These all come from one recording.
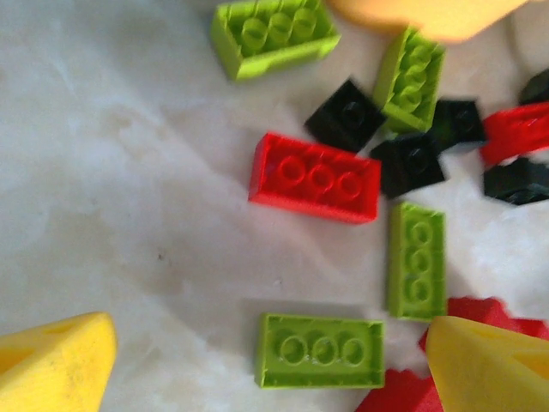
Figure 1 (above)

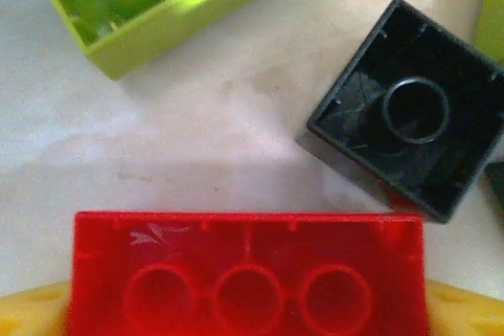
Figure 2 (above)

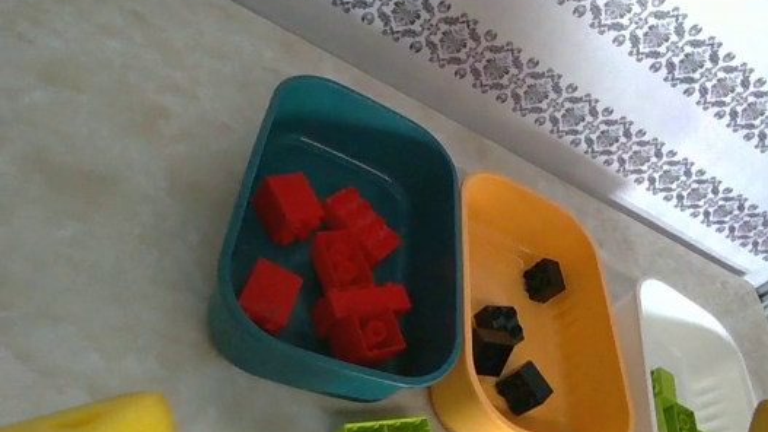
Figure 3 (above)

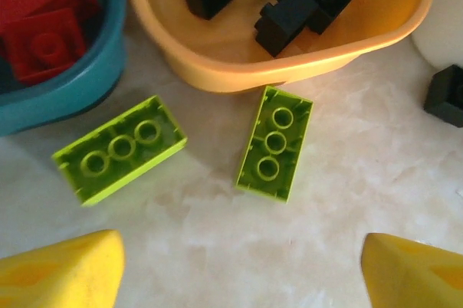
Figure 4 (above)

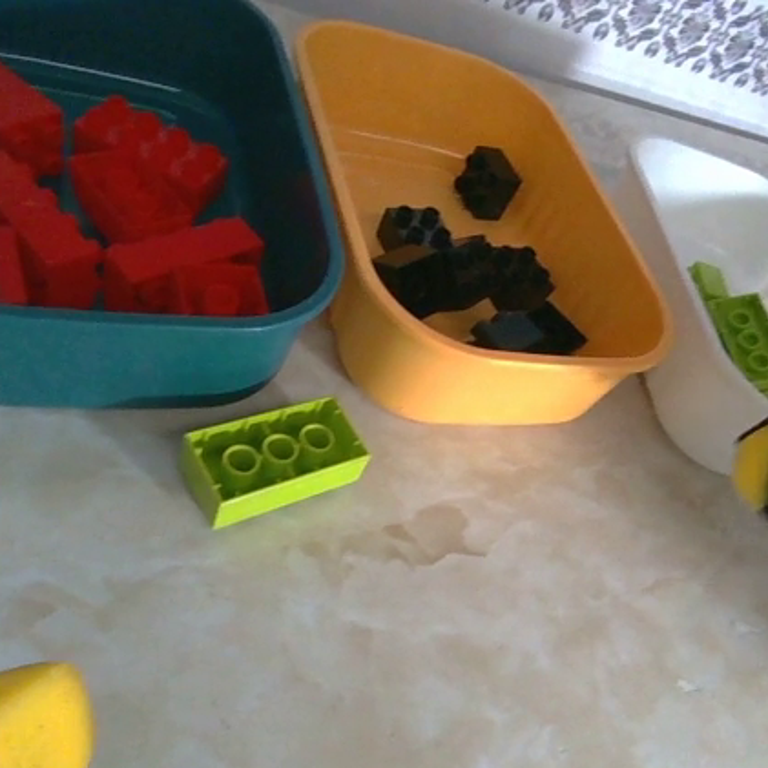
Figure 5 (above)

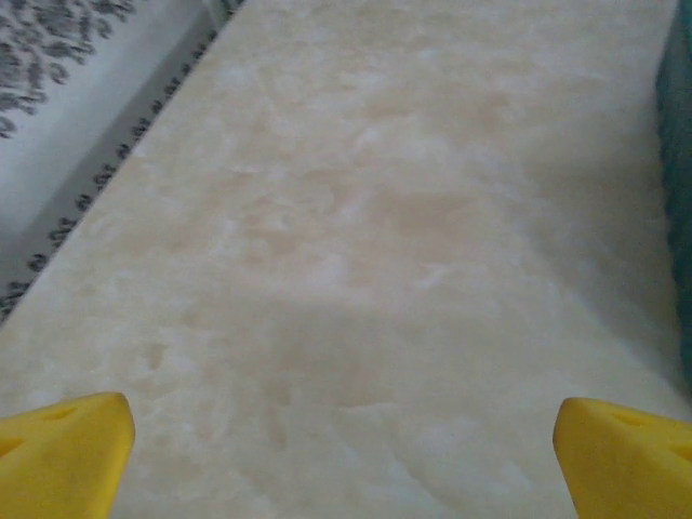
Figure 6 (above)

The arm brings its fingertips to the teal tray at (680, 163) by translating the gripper 12.7 centimetres right, 3.6 centimetres up and 9.0 centimetres forward.
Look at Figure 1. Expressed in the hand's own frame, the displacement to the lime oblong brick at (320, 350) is 2.4 centimetres right, 6.0 centimetres down and 4.6 centimetres forward.
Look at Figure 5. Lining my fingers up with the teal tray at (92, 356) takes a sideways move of 11.7 centimetres left.
